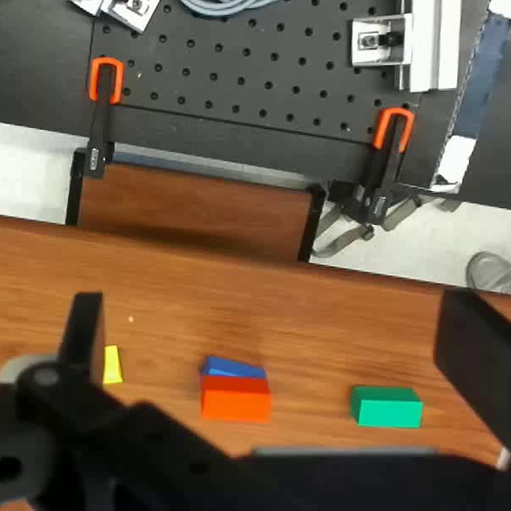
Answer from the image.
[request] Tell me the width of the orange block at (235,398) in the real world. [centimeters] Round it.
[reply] 4cm.
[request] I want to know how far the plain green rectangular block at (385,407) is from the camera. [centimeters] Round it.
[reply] 60cm.
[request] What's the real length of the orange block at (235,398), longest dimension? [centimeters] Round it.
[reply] 7cm.
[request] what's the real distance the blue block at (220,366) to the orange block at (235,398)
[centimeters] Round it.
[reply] 4cm.
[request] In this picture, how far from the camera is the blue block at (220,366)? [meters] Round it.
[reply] 0.61m.
